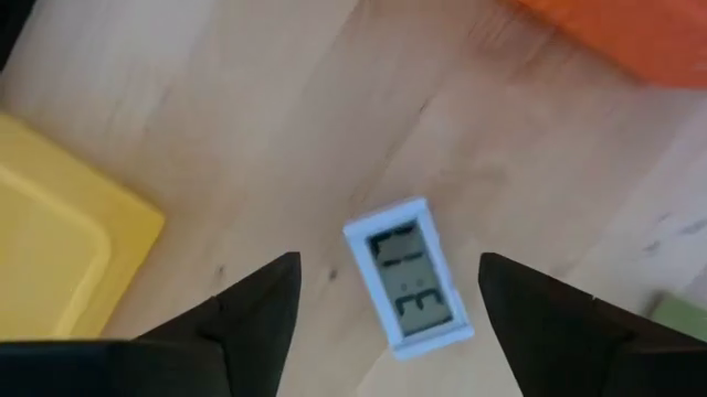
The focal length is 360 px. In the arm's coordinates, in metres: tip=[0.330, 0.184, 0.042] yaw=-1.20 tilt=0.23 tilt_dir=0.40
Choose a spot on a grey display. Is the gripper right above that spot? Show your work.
Grey display: pixel (408, 277)
Where the gripper would land: (382, 239)
Offset right in the picture ≈ 0.011 m
Offset up in the picture ≈ -0.016 m
Picture right, in the arm's axes = (cos(yaw), sin(yaw)) = (cos(-1.20), sin(-1.20)) = (0.362, -0.932)
Picture up, in the arm's axes = (-sin(yaw), cos(yaw)) = (0.932, 0.362)
Move = offset right × picture right + offset up × picture up = 0.011 × (0.362, -0.932) + (-0.016) × (0.932, 0.362) = (-0.011, -0.016) m
New position = tip + move = (0.330, 0.184) + (-0.011, -0.016) = (0.319, 0.168) m
Distance to move = √((-0.011)² + (-0.016)²) = 0.019 m
Lined up (within 0.02 m)? 0.019 < 0.02, so yes
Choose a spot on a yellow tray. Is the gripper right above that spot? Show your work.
Yellow tray: pixel (55, 254)
Where the gripper would land: (382, 239)
Offset right in the picture ≈ -0.149 m
Offset up in the picture ≈ -0.010 m
Picture right, in the arm's axes = (cos(yaw), sin(yaw)) = (cos(-1.20), sin(-1.20)) = (0.362, -0.932)
Picture up, in the arm's axes = (-sin(yaw), cos(yaw)) = (0.932, 0.362)
Move = offset right × picture right + offset up × picture up = -0.149 × (0.362, -0.932) + (-0.010) × (0.932, 0.362) = (-0.063, 0.135) m
New position = tip + move = (0.330, 0.184) + (-0.063, 0.135) = (0.267, 0.319) m
Distance to move = √((-0.063)² + 0.135²) = 0.149 m
Lined up (within 0.02 m)? 0.149 ≥ 0.02, so no
